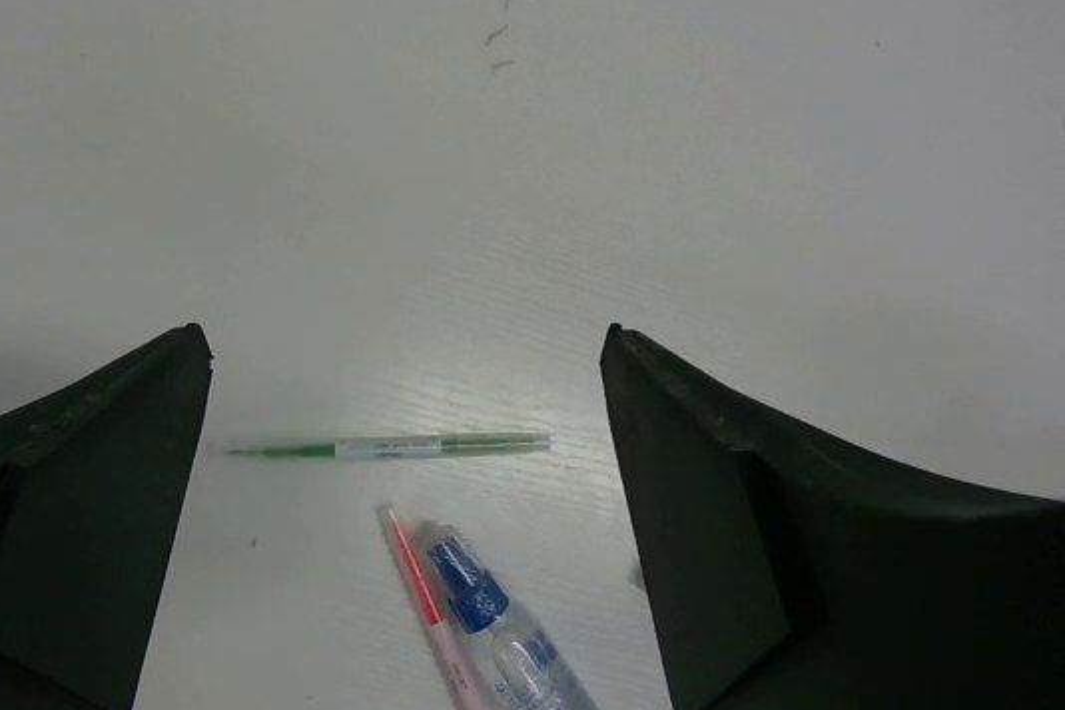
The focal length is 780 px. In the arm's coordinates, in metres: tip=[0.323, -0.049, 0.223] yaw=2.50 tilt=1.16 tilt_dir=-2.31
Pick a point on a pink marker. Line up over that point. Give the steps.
Pink marker: at (459, 661)
Where the gripper would land: (316, 418)
Offset right in the picture ≈ 0.064 m
Offset up in the picture ≈ -0.103 m
Picture right, in the arm's axes = (cos(yaw), sin(yaw)) = (cos(2.50), sin(2.50)) = (-0.801, 0.598)
Picture up, in the arm's axes = (-sin(yaw), cos(yaw)) = (-0.598, -0.801)
Move = offset right * picture right + offset up * picture up = 0.064 * (-0.801, 0.598) + (-0.103) * (-0.598, -0.801) = (0.010, 0.121) m
Target = tip + move = (0.323, -0.049) + (0.010, 0.121) = (0.333, 0.072) m
Length of the move = sqrt(0.010^2 + 0.121^2) = 0.121 m
Lined up before moving (within 0.02 m)? 0.121 >= 0.02, so no
